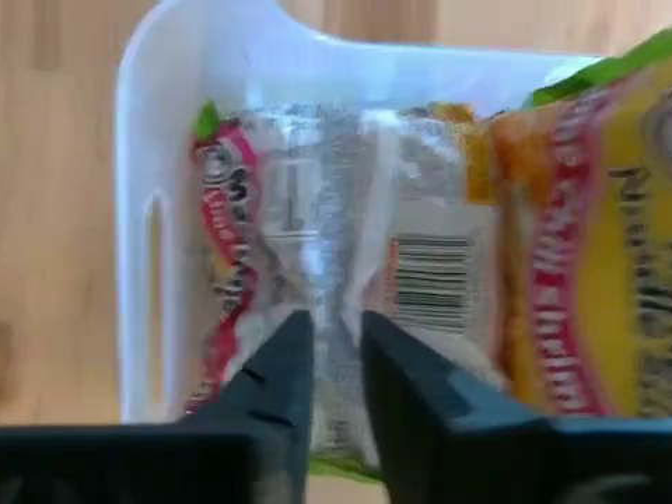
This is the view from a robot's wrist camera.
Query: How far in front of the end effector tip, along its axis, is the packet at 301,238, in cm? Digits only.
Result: 3.0
